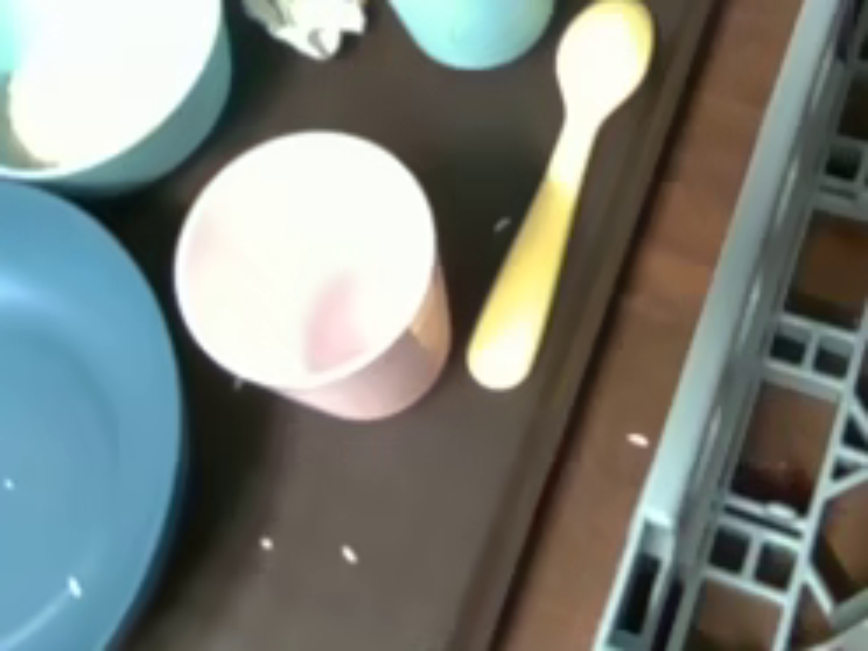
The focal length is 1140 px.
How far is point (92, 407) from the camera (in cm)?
40.7
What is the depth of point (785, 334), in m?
0.363
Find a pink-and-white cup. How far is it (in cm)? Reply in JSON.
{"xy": [309, 295], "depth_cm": 39.4}
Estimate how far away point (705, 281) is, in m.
0.387
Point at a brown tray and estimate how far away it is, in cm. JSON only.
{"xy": [288, 635], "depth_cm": 36.2}
